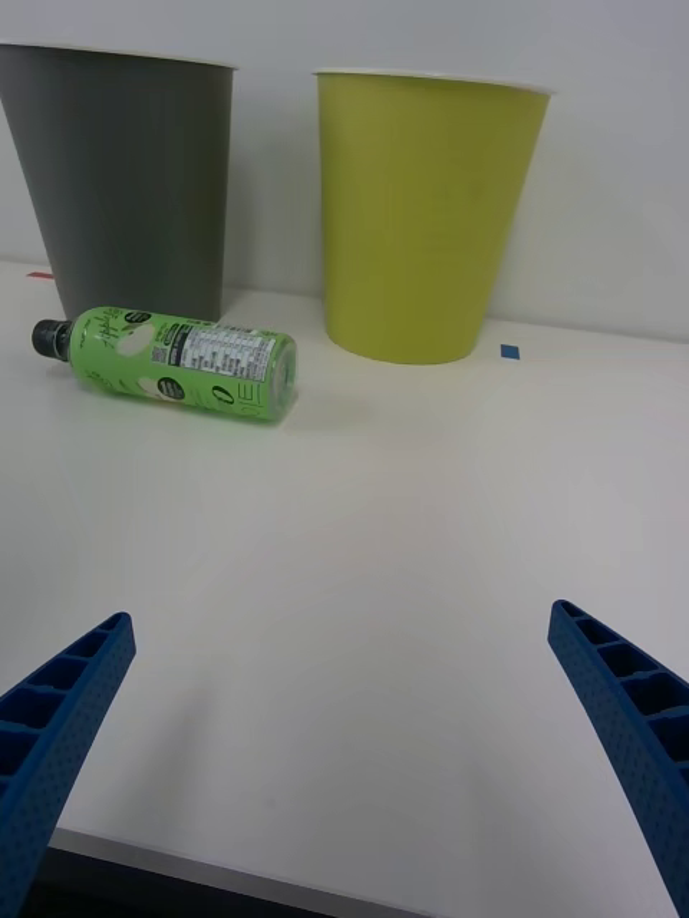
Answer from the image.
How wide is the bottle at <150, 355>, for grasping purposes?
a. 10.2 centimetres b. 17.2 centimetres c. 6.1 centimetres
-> c. 6.1 centimetres
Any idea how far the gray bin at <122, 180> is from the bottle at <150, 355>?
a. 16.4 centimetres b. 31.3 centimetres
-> a. 16.4 centimetres
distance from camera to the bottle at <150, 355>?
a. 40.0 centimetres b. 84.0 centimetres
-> a. 40.0 centimetres
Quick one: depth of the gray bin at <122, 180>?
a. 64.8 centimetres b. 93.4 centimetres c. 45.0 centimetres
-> c. 45.0 centimetres
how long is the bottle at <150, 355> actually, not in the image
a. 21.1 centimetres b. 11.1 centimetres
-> a. 21.1 centimetres
